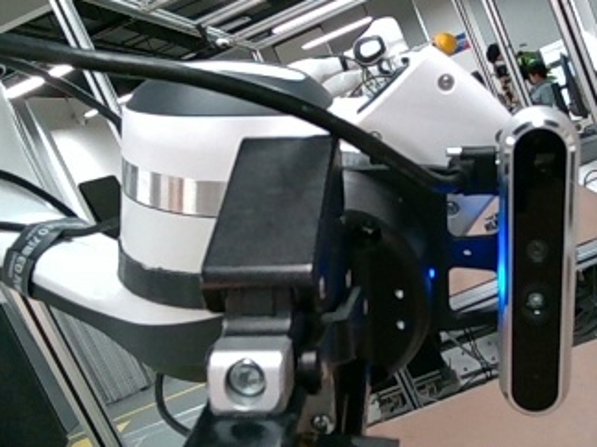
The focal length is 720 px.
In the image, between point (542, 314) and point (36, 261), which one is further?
point (36, 261)

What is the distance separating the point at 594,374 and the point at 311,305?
107.5cm

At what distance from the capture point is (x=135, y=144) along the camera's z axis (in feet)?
0.760

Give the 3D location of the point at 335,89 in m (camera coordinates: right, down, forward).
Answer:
(0.015, -0.051, 0.276)

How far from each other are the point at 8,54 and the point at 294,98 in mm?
97

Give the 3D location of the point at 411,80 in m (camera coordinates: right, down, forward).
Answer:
(0.036, -0.045, 0.225)

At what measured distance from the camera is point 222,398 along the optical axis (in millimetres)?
142

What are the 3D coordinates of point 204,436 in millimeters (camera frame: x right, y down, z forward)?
(-18, 41, 139)

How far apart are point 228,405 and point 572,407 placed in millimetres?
1013

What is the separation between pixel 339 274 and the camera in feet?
0.590

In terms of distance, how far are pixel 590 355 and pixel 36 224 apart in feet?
3.472

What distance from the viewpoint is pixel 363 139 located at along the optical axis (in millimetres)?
182

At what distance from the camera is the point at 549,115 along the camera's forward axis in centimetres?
17.0

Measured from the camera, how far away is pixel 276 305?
5.95 inches

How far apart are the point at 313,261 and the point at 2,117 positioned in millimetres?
306

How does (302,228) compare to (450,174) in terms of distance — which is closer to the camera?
(302,228)

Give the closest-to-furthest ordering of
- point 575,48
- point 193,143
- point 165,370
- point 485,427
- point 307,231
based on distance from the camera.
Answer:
point 307,231
point 193,143
point 165,370
point 485,427
point 575,48

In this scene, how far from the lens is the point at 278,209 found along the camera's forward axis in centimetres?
16.3

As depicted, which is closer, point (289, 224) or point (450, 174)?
point (289, 224)

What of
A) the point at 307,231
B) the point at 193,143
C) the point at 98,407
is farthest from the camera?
the point at 98,407

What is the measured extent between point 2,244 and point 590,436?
2.761ft

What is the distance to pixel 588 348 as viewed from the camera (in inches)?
47.38

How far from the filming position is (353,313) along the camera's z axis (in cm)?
18.2
